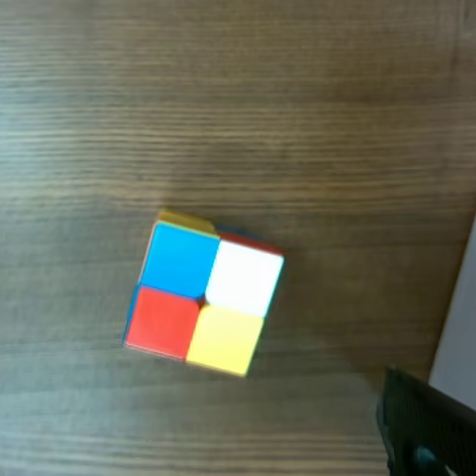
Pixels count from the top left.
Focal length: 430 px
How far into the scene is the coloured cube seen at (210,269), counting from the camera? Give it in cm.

The coloured cube seen at (210,269) sits about 15.7 centimetres away.

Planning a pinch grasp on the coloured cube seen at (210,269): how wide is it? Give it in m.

0.049 metres, roughly.

